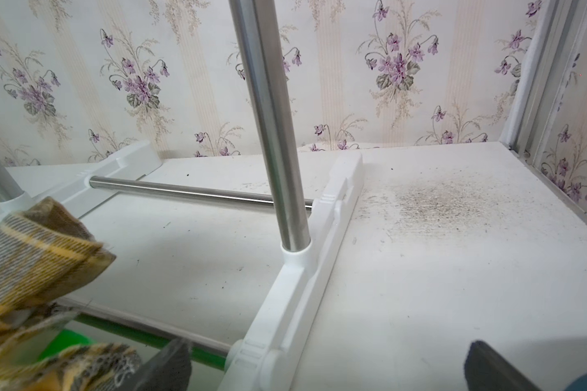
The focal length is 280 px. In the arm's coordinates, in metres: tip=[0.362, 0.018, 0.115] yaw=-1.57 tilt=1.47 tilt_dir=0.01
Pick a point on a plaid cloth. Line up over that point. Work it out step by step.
Plaid cloth: at (24, 261)
Spot straight below the gripper: below the picture
Error right in the picture ≈ -0.130 m
Error up in the picture ≈ 0.033 m
Picture right, in the arm's axes = (cos(yaw), sin(yaw)) = (cos(-1.57), sin(-1.57)) = (0.001, -1.000)
Picture up, in the arm's axes = (-sin(yaw), cos(yaw)) = (1.000, 0.001)
Move = error right × picture right + error up × picture up = -0.130 × (0.001, -1.000) + 0.033 × (1.000, 0.001) = (0.033, 0.130) m
Target = tip + move = (0.362, 0.018) + (0.033, 0.130) = (0.395, 0.148) m
Length of the move = √(0.033² + 0.130²) = 0.134 m
Lined up to begin with (within 0.02 m)? 0.134 ≥ 0.02, so no
